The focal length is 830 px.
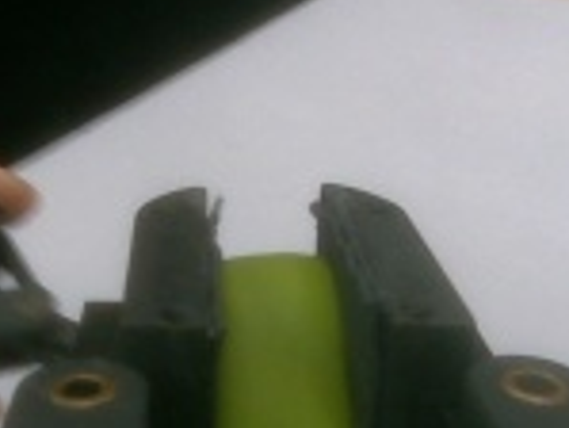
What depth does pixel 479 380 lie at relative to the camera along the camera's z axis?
0.245 ft

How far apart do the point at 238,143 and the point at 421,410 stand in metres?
0.380

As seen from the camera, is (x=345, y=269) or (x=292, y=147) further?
(x=292, y=147)

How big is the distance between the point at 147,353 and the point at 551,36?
0.424 m

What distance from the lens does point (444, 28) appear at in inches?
19.47

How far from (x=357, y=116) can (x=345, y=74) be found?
49 mm

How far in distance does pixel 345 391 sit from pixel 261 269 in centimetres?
1.8

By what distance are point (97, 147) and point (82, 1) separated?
0.412 meters

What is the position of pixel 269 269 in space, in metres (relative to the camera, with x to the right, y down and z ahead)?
(-0.002, 0.006, 0.097)

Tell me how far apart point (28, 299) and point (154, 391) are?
93 mm

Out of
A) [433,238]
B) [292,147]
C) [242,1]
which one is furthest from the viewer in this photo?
[242,1]

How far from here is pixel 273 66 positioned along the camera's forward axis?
20.33 inches

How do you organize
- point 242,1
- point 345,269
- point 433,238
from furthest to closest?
point 242,1, point 433,238, point 345,269

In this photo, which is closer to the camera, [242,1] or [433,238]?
[433,238]

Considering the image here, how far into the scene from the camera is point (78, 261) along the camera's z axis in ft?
1.319

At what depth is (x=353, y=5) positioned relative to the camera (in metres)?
0.558

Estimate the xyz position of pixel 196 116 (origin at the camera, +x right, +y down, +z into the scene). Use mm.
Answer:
(-53, -58, 492)

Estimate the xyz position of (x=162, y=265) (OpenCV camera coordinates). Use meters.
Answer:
(-0.013, 0.005, 0.085)

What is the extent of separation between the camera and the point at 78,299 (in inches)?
14.84

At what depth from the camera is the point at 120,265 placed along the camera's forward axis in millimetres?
391

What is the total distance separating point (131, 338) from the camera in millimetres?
75

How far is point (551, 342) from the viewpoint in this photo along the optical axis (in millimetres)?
290
